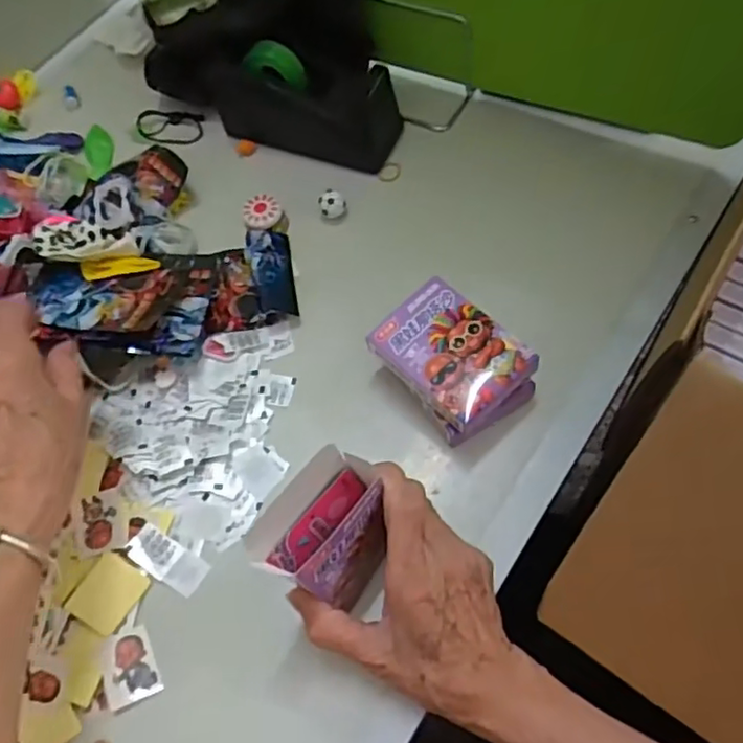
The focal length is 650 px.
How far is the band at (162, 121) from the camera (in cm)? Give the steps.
Endpoints: (135, 126), (203, 129)
Physical span ≈ 6.2 cm
Span in pixels = √((203 − 135)² + (129 − 126)²) = 68 px
Distance from the camera = focal length × physical span / span in pixels = 650 × 6.2 / 68 = 59.3 cm
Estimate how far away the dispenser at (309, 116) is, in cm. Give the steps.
Endpoints: (220, 118), (402, 118)
Physical span ≈ 15.2 cm
Span in pixels = 402 − 220 = 182 px
Distance from the camera = focal length × physical span / span in pixels = 650 × 15.2 / 182 = 54.3 cm
